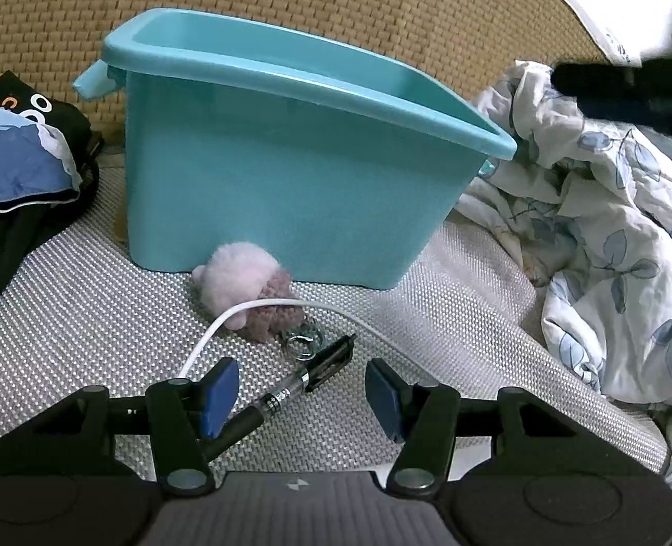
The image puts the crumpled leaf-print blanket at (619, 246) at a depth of 31 cm.
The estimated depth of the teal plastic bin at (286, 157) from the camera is 21 cm.
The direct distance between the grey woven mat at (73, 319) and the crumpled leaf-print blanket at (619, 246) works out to 46 cm.
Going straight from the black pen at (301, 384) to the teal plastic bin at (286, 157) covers 13 cm.
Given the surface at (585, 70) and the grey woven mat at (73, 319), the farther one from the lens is the grey woven mat at (73, 319).
